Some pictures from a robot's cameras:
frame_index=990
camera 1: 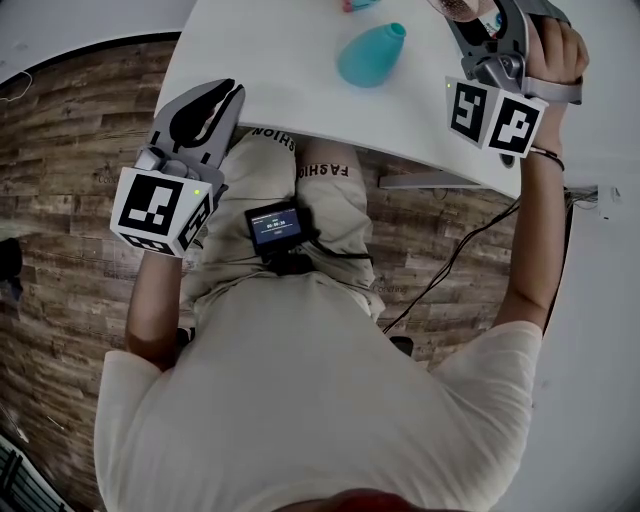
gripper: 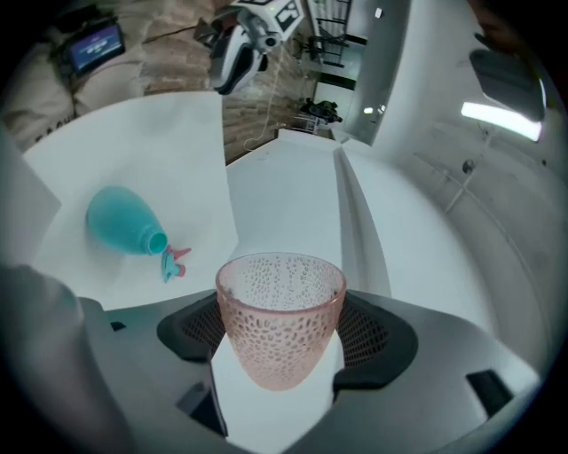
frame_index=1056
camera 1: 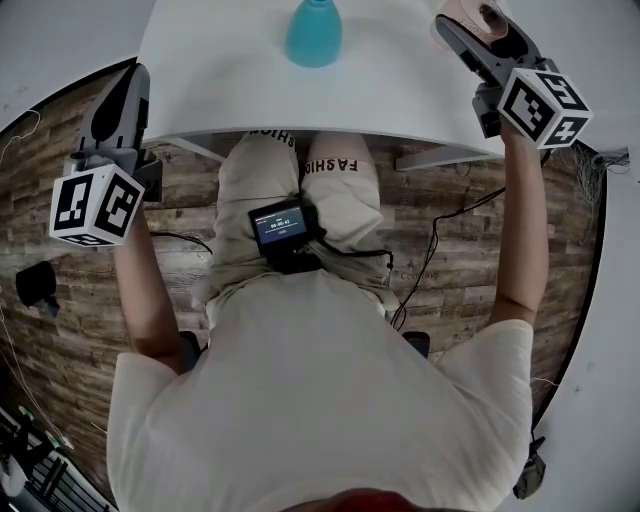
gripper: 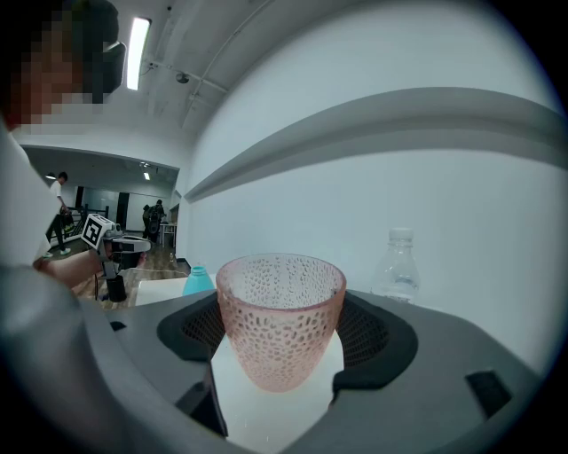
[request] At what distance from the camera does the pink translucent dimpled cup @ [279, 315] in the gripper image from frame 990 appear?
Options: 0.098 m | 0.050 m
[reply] 0.050 m
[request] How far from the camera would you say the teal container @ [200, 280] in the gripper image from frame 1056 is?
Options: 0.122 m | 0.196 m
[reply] 0.196 m
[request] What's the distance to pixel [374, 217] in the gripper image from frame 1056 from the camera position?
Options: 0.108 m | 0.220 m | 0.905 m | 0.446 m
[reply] 0.446 m
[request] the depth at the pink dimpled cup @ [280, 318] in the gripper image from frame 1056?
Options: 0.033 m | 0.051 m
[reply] 0.051 m
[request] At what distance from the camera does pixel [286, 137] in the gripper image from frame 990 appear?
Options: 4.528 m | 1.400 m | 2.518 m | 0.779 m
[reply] 2.518 m
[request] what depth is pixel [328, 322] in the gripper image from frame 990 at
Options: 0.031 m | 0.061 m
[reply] 0.061 m
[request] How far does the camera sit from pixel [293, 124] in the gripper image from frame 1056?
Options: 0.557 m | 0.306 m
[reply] 0.557 m
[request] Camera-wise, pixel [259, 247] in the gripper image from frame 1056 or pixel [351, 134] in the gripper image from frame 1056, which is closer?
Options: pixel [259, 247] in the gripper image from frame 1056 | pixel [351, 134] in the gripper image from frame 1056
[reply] pixel [351, 134] in the gripper image from frame 1056
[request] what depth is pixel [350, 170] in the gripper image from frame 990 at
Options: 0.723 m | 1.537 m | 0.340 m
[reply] 1.537 m
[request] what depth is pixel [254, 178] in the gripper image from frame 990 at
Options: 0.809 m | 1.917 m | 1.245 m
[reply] 1.245 m
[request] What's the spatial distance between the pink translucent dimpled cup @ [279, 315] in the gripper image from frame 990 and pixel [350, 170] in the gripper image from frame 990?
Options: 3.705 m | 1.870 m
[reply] 1.870 m
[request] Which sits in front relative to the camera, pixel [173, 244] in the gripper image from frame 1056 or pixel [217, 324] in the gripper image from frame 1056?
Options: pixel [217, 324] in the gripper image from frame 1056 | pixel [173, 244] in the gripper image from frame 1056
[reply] pixel [217, 324] in the gripper image from frame 1056
